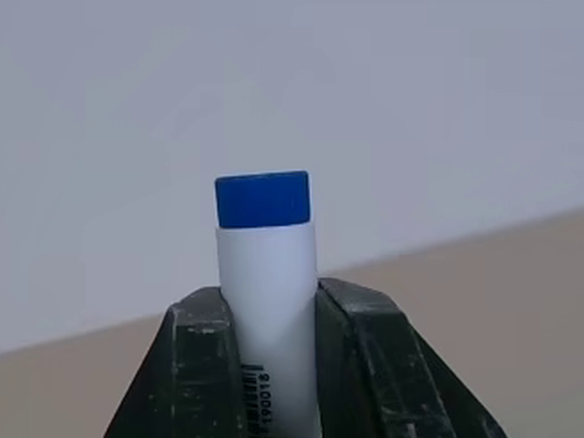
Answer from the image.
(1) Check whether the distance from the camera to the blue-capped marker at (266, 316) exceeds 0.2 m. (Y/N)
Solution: N.
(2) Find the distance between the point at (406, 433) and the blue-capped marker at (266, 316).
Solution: 0.030 m.
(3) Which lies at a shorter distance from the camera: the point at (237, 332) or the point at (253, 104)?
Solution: The point at (237, 332).
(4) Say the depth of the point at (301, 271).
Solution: 0.093 m.
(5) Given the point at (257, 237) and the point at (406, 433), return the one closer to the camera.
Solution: The point at (406, 433).
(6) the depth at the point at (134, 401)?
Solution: 0.070 m.
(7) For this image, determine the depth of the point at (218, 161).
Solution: 0.560 m.
